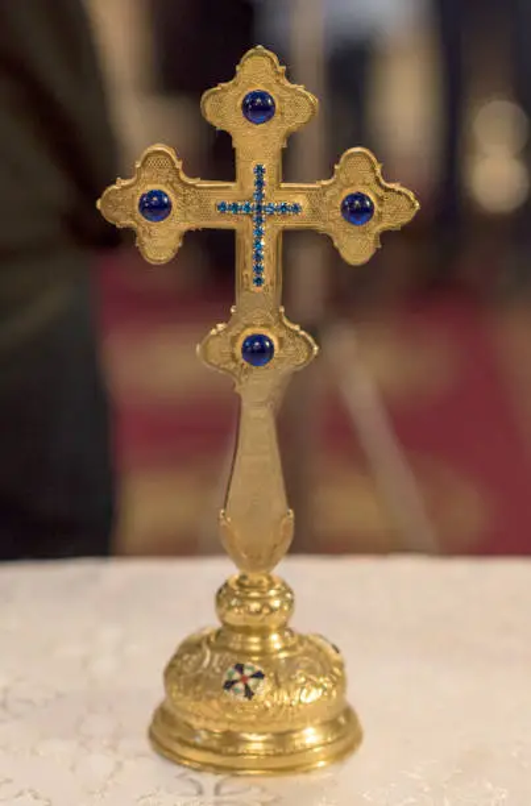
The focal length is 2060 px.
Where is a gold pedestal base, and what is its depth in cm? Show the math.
Position in the image: (256, 692)
Edge pixels: (166, 671), (353, 713)
Size in the image = √((353 − 166)² + (713 − 671)²) = 192 px
True size ≈ 8.5 cm
Distance from the camera = focal length × true size ÷ size in the image = 2060 × 8.5 ÷ 192 = 91.2 cm
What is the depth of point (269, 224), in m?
0.898
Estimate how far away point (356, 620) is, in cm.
111.7
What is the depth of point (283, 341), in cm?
89.7
